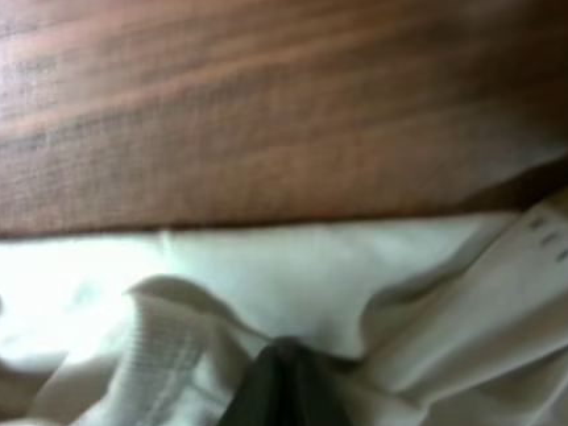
1. How much distance separates the camera from pixel column 464, row 247?
[a] 0.147 m
[b] 0.088 m
[b] 0.088 m
2. Say the depth of pixel column 517, row 326.
[a] 0.386 m
[b] 0.043 m
[c] 0.090 m
[d] 0.186 m
[c] 0.090 m
3. Depth estimate for pixel column 3, row 284, please.
[a] 0.131 m
[b] 0.079 m
[b] 0.079 m
4. Measure the straight-line distance from pixel column 25, row 213 to pixel column 551, row 15.
[a] 0.106 m
[b] 0.055 m
[a] 0.106 m
5. At what distance from the camera does pixel column 488, row 23 appear?
[a] 0.015 m
[b] 0.045 m
[c] 0.026 m
[d] 0.078 m
[d] 0.078 m
6. Determine whether pixel column 334, row 85 is located at a distance greater than 0.04 m from the camera.
[a] Yes
[b] No
[a] Yes
7. Estimate how far pixel column 488, row 23 lies from pixel column 464, row 247 in the physical scene.
[a] 0.043 m
[b] 0.024 m
[a] 0.043 m
